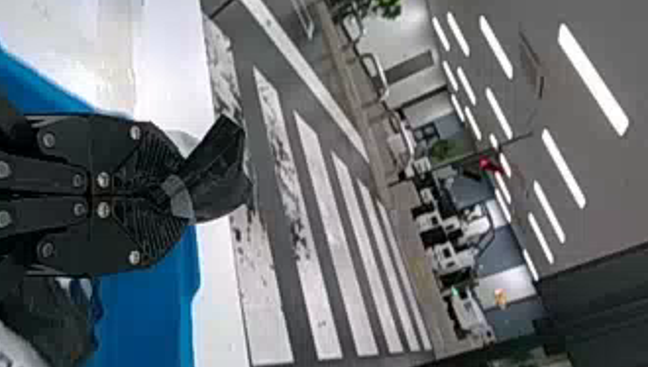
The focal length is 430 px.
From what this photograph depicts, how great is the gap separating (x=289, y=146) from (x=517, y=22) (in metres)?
3.978

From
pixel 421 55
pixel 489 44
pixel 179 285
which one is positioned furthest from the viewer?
pixel 421 55

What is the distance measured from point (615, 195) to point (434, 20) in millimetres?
5027

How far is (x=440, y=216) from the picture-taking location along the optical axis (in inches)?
373.35

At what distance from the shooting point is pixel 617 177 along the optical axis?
14.823 feet

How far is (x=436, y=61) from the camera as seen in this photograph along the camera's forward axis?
868.5cm

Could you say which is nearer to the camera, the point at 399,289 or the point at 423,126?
the point at 399,289

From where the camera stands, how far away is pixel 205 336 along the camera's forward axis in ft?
1.374

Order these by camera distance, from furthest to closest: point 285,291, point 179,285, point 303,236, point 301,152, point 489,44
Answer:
point 489,44 → point 301,152 → point 303,236 → point 285,291 → point 179,285

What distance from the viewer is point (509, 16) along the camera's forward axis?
584.1cm

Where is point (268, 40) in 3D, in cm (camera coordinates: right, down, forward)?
(-55.7, -142.0, 424.5)

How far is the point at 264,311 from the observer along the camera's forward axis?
2094mm

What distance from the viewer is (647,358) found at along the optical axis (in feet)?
4.206

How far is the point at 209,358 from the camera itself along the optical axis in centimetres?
41.0

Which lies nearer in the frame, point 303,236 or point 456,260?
point 303,236

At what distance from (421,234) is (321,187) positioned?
19.765ft

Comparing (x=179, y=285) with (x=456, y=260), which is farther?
(x=456, y=260)

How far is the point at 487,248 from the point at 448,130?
10.345 feet

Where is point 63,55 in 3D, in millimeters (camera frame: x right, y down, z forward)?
(-238, -117, 387)

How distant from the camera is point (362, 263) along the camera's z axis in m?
4.210

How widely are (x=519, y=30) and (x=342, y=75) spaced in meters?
3.069

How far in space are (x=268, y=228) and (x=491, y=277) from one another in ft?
30.184

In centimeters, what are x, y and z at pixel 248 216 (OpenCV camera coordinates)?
(-41.6, 18.4, 233.5)
